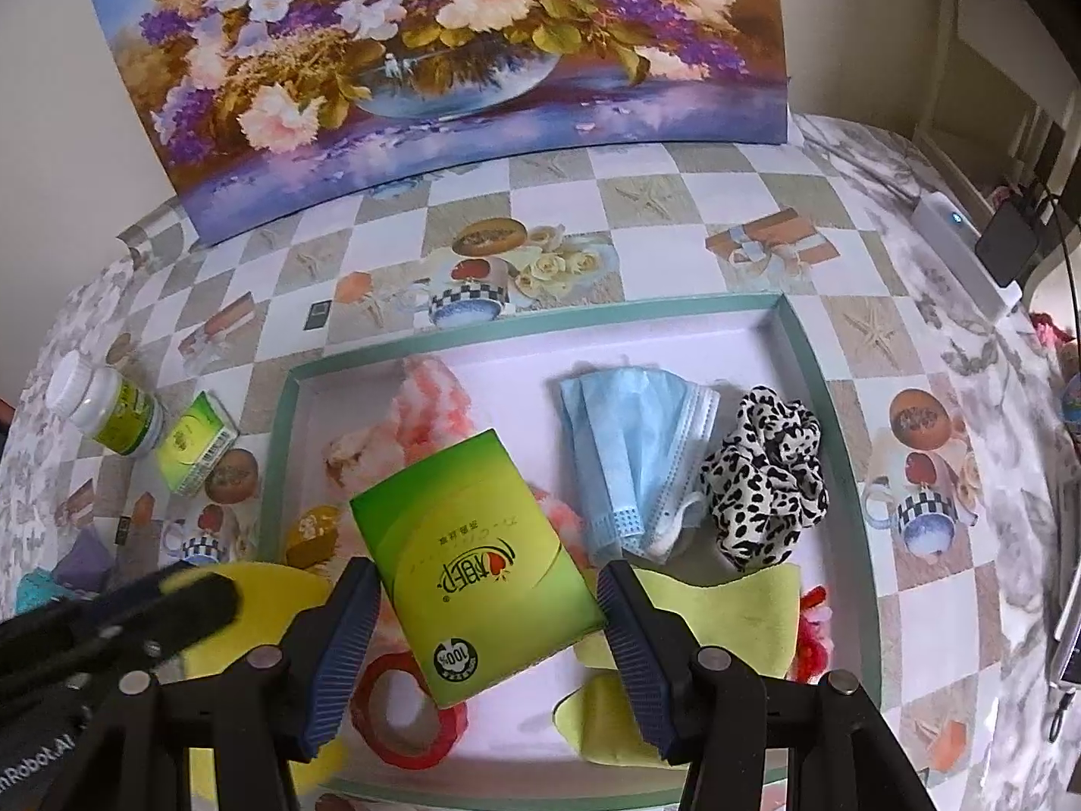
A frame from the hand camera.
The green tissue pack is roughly 4.5 cm across.
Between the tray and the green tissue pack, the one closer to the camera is the green tissue pack.
